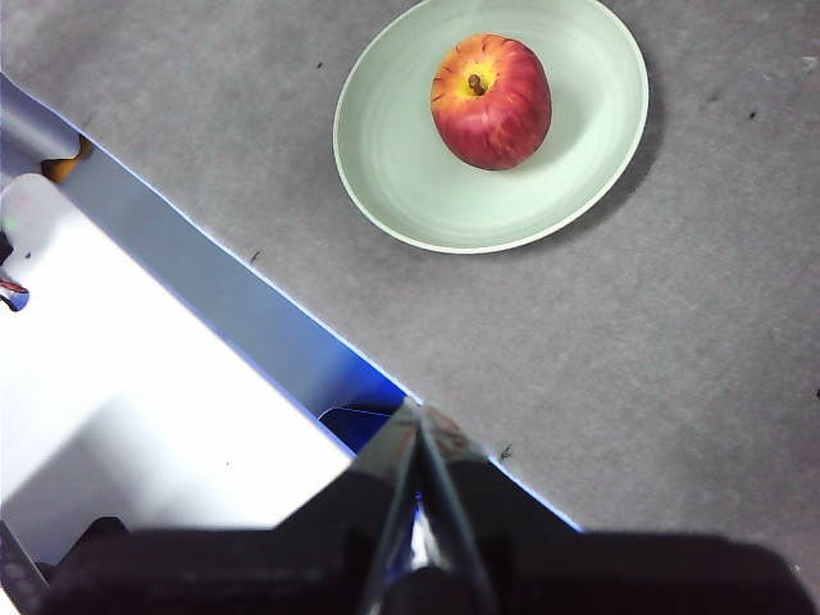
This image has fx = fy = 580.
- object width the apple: 7.0 centimetres
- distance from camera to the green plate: 39.8 centimetres
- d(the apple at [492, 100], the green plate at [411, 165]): 9.0 centimetres
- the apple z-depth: 32.3 centimetres
